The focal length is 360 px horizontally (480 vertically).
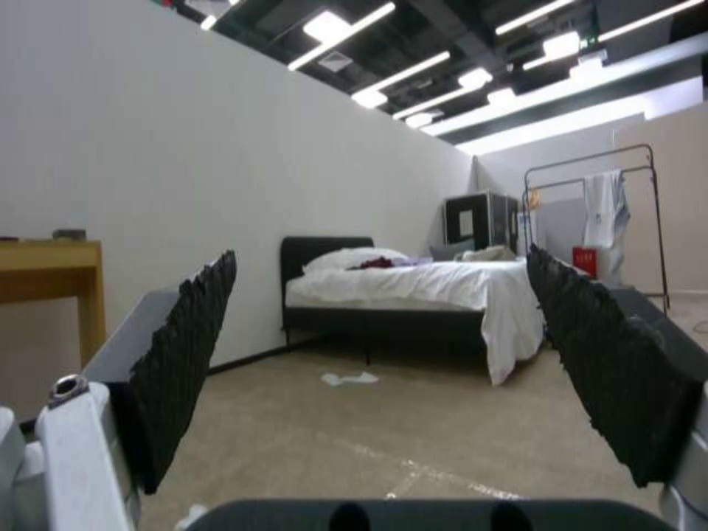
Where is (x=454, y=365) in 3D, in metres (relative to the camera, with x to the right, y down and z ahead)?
(0.701, 0.528, 2.518)

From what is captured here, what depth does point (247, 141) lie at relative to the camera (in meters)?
3.164

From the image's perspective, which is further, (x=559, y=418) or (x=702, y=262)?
(x=702, y=262)

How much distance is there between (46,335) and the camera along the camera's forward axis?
206.2 centimetres

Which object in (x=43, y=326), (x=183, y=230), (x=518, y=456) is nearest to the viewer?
(x=518, y=456)

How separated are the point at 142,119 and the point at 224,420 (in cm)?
170.6

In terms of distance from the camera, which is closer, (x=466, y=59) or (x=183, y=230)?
(x=183, y=230)

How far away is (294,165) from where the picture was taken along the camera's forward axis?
3.562 meters

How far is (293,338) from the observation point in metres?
3.372

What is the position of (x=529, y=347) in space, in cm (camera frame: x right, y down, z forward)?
(113.9, 40.5, 233.5)

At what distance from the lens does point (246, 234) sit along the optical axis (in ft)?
10.178

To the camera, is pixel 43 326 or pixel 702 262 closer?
pixel 43 326

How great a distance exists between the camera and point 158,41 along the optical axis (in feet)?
8.626

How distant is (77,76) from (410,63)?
594.8cm

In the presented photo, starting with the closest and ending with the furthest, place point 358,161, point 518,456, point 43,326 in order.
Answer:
point 518,456 < point 43,326 < point 358,161

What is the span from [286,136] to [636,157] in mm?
4672

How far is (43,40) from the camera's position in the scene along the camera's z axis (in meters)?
2.120

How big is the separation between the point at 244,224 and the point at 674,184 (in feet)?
18.236

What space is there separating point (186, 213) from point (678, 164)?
19.720 feet

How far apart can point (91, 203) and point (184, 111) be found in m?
0.846

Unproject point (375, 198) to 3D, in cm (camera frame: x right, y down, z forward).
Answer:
(26.5, -64.0, 456.0)

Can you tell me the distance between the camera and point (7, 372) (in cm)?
193.0

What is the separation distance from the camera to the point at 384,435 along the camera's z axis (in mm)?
1607
